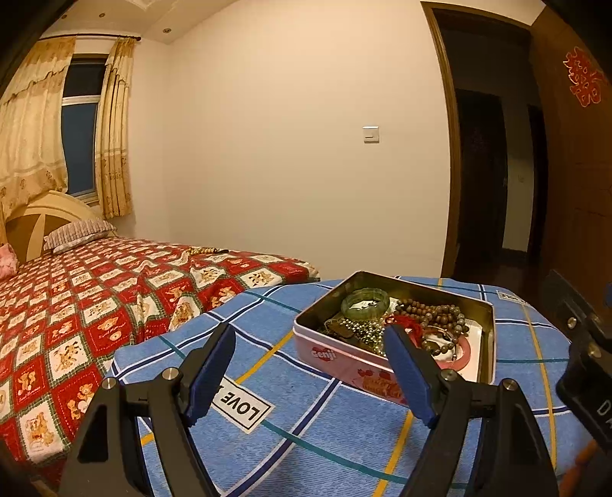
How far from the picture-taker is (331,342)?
19.8 centimetres

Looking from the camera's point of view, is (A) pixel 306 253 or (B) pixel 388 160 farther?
(A) pixel 306 253

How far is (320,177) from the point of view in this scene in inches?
51.51

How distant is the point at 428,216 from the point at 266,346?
46.40 inches

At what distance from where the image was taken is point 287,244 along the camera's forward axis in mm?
1555

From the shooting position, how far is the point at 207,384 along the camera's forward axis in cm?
7.0

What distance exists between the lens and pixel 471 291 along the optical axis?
12.36 inches

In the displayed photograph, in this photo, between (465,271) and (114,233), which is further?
(465,271)

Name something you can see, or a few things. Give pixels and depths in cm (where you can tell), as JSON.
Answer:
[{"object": "pale bead chain", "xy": [363, 331]}, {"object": "striped pillow", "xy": [77, 233]}, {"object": "blue plaid cloth", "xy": [291, 428], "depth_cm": 15.4}, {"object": "light bead strand", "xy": [207, 251]}, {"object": "red cord", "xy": [406, 323]}, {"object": "green bangle", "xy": [365, 302]}]

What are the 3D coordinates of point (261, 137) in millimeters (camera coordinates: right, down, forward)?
(-305, -827, 1358)

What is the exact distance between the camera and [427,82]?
85.8cm

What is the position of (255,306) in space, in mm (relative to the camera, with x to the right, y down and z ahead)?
(-73, 59, 315)

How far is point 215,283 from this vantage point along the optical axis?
1.350 ft

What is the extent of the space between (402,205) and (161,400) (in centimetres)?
130.5

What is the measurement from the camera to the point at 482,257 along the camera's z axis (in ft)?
7.458

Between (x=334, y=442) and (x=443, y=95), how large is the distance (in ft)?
4.686

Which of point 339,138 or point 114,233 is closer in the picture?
point 339,138

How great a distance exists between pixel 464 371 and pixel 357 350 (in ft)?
0.412
